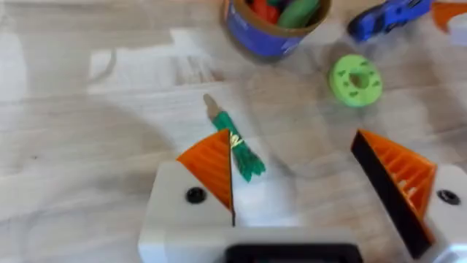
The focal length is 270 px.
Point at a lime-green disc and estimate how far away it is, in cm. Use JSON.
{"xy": [355, 82], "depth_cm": 43.7}
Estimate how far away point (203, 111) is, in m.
0.38
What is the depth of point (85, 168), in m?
0.32
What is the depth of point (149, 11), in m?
0.40
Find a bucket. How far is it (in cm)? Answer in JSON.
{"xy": [270, 40], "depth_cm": 35.7}
